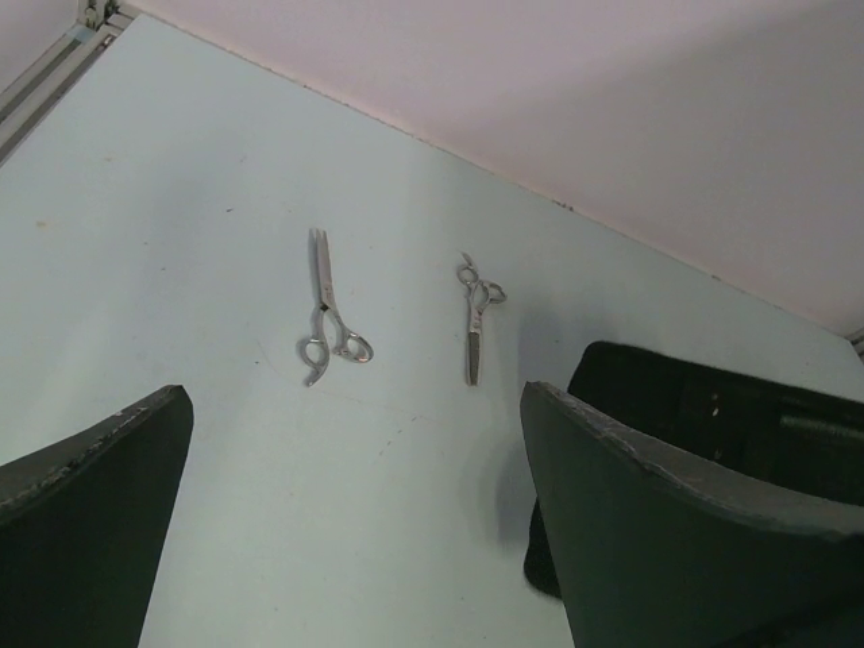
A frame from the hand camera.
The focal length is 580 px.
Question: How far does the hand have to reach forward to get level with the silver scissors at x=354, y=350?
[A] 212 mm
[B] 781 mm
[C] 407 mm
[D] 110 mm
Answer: A

